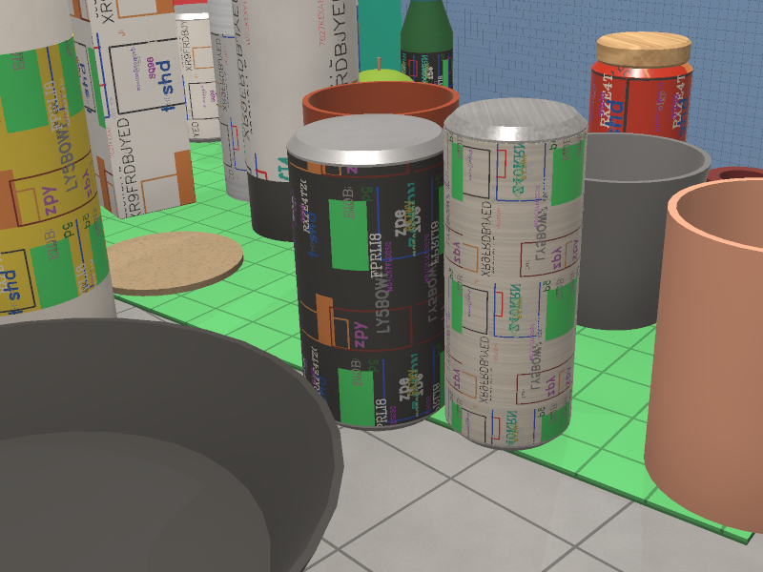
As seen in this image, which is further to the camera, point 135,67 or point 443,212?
point 135,67

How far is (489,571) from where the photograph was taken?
0.327 metres

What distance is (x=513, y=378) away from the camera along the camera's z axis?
371 mm

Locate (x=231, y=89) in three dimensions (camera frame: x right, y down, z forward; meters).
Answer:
(-0.103, -0.135, 0.658)

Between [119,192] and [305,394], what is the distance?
0.352 meters

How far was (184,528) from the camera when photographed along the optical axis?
0.347 meters

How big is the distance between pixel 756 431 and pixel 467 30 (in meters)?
0.854

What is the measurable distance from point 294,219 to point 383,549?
0.134 m

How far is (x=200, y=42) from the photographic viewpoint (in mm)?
803

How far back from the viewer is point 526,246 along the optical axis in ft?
1.144

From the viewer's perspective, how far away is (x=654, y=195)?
0.444 m

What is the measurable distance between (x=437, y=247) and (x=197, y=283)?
21.0 cm

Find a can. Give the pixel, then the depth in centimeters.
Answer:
[511,268], 35.2 centimeters

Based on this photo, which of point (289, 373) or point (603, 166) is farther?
point (603, 166)

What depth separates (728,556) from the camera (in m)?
0.331

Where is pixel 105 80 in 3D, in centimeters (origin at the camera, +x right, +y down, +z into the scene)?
(-18.0, -13.4, 62.5)

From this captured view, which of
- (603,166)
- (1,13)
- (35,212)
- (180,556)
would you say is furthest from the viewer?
(603,166)

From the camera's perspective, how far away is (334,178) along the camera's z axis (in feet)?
1.178
